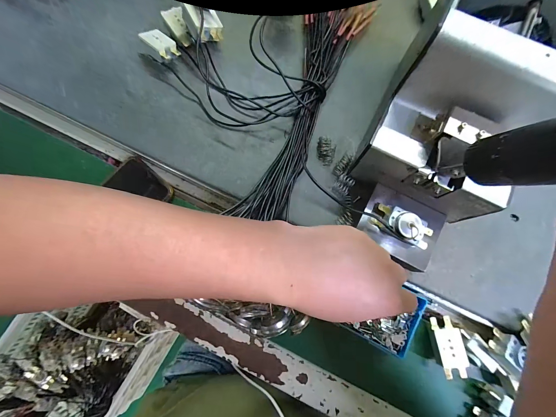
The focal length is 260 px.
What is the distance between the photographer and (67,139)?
0.364m

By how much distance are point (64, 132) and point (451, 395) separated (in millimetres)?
585

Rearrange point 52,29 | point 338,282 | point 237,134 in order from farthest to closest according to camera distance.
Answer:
point 52,29
point 237,134
point 338,282

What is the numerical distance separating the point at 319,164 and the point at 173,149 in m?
0.175

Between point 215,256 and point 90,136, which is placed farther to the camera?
point 90,136

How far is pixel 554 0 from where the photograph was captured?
0.638ft

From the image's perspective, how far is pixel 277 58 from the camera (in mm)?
344

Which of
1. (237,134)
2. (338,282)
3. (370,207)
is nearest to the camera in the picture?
(338,282)

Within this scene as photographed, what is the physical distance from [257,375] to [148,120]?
12.82 inches

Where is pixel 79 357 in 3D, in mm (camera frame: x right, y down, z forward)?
(-442, 332, 575)

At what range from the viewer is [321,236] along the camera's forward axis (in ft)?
0.595

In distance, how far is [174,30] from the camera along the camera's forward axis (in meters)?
0.315

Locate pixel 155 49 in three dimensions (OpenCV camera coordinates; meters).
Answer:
(-0.146, -0.189, 0.307)

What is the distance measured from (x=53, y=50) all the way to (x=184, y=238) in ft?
1.263

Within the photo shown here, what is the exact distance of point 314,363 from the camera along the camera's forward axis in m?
0.295

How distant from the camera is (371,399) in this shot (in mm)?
282

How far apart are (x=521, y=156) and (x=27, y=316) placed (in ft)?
3.147

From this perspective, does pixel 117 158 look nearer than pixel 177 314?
No

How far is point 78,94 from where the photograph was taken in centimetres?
32.7

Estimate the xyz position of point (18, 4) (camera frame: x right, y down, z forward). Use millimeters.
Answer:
(-371, -292, 369)

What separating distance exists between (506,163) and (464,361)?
0.731 feet

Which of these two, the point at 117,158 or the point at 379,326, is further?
the point at 117,158

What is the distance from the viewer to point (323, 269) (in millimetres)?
172
